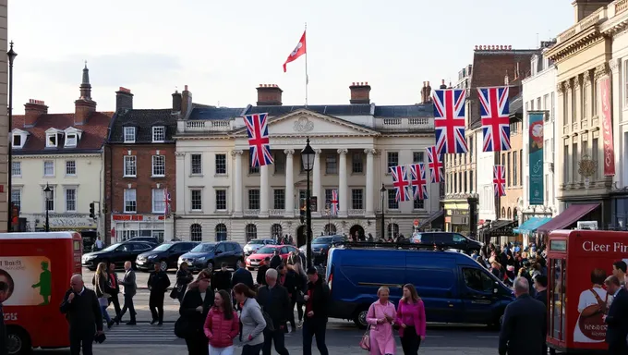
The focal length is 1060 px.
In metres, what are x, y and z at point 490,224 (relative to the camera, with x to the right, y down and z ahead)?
(11.20, 2.95, 67.12)

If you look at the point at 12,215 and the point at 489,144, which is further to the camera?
the point at 489,144

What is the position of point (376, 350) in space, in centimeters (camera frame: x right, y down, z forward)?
(97, 268, 1642)

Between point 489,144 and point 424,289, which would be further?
point 489,144

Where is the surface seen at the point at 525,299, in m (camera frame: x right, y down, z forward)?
(2.70, 1.56, 13.52)

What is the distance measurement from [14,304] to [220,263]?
95.6 ft

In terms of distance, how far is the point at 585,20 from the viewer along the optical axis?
48719 millimetres

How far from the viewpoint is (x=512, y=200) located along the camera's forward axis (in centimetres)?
6619

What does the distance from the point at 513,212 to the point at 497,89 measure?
93.6 feet

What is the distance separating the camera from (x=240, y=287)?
1459 centimetres

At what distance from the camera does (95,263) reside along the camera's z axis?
50250 millimetres

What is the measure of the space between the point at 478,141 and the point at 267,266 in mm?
48719

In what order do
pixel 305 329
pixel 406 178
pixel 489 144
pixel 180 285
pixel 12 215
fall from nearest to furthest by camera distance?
pixel 305 329, pixel 180 285, pixel 12 215, pixel 489 144, pixel 406 178

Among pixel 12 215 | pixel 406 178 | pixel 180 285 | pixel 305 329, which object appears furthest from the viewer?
pixel 406 178

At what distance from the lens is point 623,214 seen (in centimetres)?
4338

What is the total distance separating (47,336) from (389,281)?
8816 mm

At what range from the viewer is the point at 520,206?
63.2m

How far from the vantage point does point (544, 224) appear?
52.1 meters

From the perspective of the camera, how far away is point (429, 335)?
24.9 metres

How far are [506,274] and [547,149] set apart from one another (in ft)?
95.9

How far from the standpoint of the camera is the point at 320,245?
59562 millimetres

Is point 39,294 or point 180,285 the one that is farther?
point 180,285

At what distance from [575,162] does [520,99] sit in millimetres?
18502
